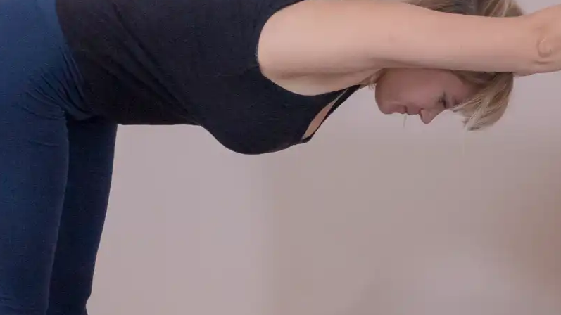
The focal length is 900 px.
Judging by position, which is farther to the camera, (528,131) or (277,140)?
(528,131)

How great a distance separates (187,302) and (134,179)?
1.47 feet

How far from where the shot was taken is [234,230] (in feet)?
9.62

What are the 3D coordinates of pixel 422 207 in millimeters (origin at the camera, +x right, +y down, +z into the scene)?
(449, 161, 2862)

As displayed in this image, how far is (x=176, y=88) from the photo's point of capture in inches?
58.7

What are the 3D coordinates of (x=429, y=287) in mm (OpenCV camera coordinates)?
(475, 417, 2864)

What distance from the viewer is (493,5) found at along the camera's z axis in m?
1.62

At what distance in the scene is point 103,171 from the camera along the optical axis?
178 centimetres

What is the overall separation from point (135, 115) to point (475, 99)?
61 cm

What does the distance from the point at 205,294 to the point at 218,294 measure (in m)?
0.05

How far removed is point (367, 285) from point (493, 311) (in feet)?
1.33

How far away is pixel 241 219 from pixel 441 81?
4.70 ft

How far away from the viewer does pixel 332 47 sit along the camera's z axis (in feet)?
4.50

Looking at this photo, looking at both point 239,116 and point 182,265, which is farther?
point 182,265

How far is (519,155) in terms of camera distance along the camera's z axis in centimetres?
284

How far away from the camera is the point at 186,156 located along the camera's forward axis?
294 cm

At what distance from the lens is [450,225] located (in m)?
2.86

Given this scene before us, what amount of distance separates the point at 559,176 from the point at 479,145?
259 millimetres

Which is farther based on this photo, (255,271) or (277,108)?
(255,271)

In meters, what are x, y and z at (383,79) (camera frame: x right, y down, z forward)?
(0.18, -0.14, 1.62)

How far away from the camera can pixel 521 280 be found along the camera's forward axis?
2.84 metres
